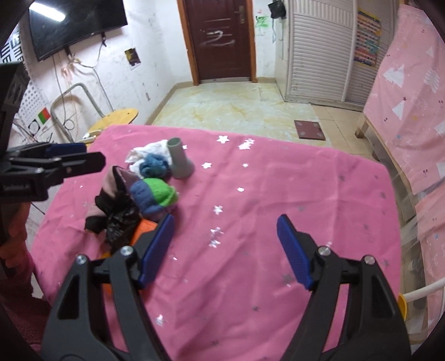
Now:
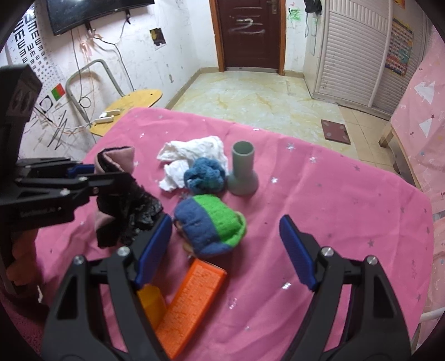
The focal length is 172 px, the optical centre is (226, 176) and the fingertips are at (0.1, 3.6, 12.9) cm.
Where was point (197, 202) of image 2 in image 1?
[144, 181]
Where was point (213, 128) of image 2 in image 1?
[165, 135]
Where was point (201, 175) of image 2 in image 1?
[149, 164]
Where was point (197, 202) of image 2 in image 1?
[143, 181]
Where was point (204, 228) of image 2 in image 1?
[146, 195]
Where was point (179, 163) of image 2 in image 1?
[139, 162]
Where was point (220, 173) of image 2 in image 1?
[164, 163]
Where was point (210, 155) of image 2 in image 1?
[159, 152]
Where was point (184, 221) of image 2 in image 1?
[134, 192]
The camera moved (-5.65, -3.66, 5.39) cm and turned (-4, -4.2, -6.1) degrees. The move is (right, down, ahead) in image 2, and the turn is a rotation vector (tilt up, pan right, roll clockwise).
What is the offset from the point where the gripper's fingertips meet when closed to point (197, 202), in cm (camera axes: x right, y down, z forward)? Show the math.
Match in image 1: (144, 181)
Lens distortion: small
With the camera's turn undone = (144, 181) rotated by (4, 4.2, 6.1) degrees = (159, 161)
Shift in y = 161 - 202 = -41 px
Pixels from centre = 161 - 176 = -15 px
Depth = (focal length * move down - pixels from centre * move ahead) / shift = (172 * (-3.66) - (-15) * 5.39) / (-41) = (-629.52 - (-80.85)) / (-41) = -548.67 / (-41) = 13.4 cm
Right of the camera = (x - centre x) * depth / focal length = (197 - 226) * 13.4 / 172 = -2.3 cm
Down from the camera = (y - centre y) * depth / focal length = (202 - 176) * 13.4 / 172 = 2.0 cm
Offset = (right, down, depth) - fingertips = (-2.3, 2.0, 13.4) - (0.1, 3.6, 12.9) = (-2.4, -1.6, 0.5) cm
Would closing now pinch that exact spot? maybe
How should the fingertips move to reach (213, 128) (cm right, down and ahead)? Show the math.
Match in image 1: (165, 135)
Lens distortion: too large to triangulate
Depth: about 22.5 cm
Right of the camera = (x - centre x) * depth / focal length = (213 - 226) * 22.5 / 172 = -1.7 cm
Down from the camera = (y - centre y) * depth / focal length = (128 - 176) * 22.5 / 172 = -6.3 cm
Offset = (right, down, depth) - fingertips = (-1.7, -6.3, 22.5) - (0.1, 3.6, 12.9) = (-1.8, -9.9, 9.6) cm
Would closing now pinch that exact spot? no
